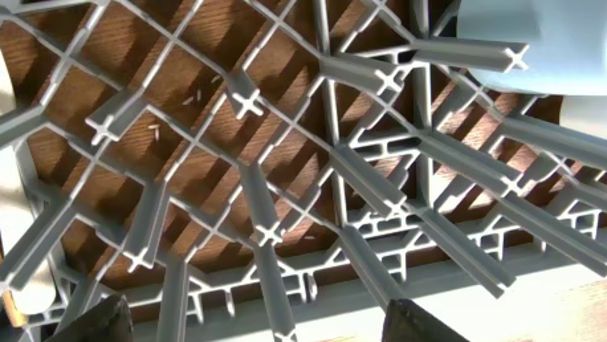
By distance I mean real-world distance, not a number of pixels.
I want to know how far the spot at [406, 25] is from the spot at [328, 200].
113 mm
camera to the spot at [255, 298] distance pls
289 mm
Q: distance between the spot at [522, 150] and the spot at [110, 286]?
282 mm
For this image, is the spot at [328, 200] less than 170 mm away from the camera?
nope
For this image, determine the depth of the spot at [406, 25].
248 mm
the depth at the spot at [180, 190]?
258 mm
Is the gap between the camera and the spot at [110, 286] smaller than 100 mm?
nope
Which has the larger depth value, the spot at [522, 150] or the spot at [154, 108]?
the spot at [522, 150]
